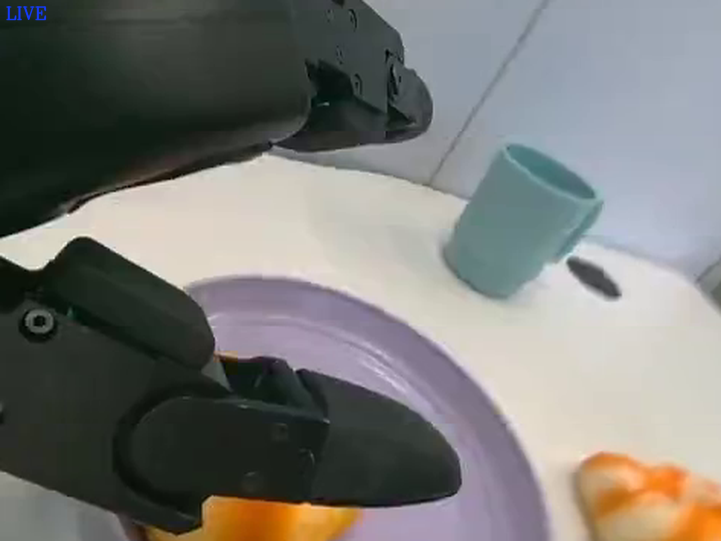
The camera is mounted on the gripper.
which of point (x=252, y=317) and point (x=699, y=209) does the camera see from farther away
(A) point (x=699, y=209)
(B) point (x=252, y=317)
(A)
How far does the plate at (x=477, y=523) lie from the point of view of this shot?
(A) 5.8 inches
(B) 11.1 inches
(B)
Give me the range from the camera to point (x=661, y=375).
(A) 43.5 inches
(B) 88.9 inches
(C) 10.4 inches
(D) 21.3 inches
(D)
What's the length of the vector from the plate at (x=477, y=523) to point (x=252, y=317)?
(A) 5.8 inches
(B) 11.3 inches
(A)
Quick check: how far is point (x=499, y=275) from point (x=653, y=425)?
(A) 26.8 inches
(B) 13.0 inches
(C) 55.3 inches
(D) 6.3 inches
(D)
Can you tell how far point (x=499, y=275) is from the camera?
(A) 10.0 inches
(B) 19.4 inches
(B)
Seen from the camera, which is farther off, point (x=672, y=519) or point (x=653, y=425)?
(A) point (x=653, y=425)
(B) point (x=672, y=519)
(A)
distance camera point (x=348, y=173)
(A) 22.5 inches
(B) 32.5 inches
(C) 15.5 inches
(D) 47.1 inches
(A)
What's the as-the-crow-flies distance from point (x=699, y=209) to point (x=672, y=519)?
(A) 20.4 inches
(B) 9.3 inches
(A)
